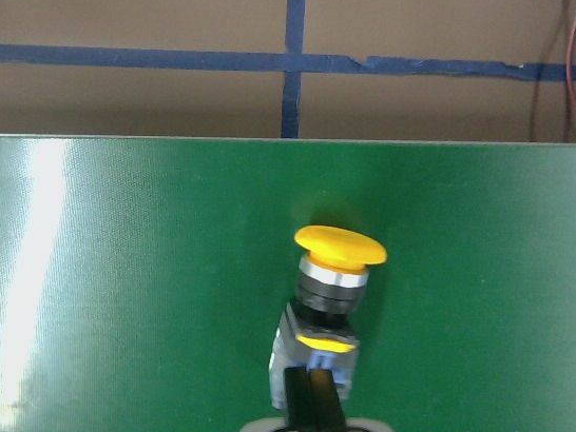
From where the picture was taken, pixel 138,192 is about 22 cm away.
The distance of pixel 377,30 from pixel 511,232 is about 14 cm.
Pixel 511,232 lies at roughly 24 cm from the camera.
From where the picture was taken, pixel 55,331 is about 23 cm away.
